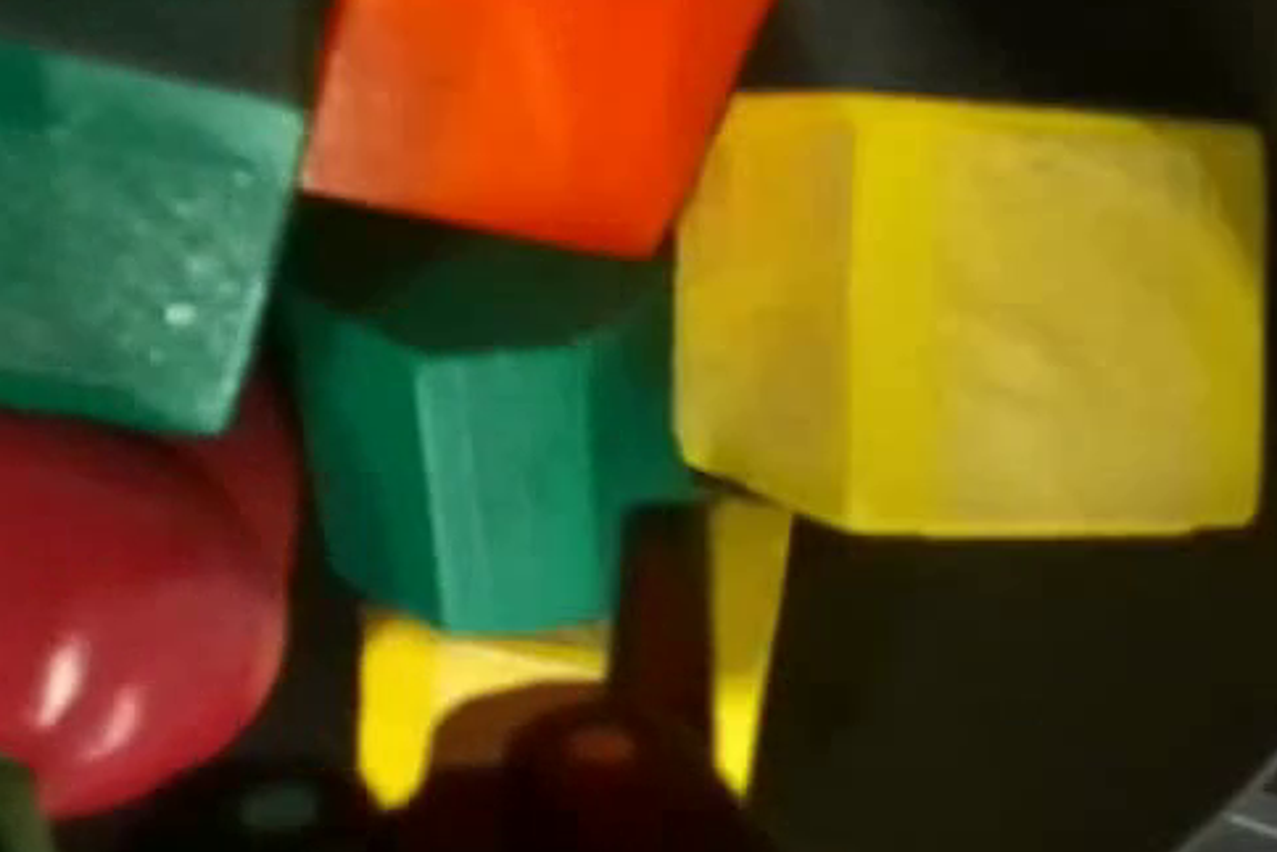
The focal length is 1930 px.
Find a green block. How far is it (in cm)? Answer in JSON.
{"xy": [484, 346], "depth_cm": 17.5}
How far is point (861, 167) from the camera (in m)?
0.15
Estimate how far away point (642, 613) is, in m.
0.14
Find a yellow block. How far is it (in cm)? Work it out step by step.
Position in the image: (964, 267)
Opposite edges: (679, 308), (1262, 326)
Apparent span = sqrt((1262 - 679)^2 + (326 - 308)^2) = 583 px
Physical span: about 5.1 cm
Distance = focal length * physical span / apparent span = 1930 * 5.1 / 583 = 16.9 cm
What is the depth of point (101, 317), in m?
0.16
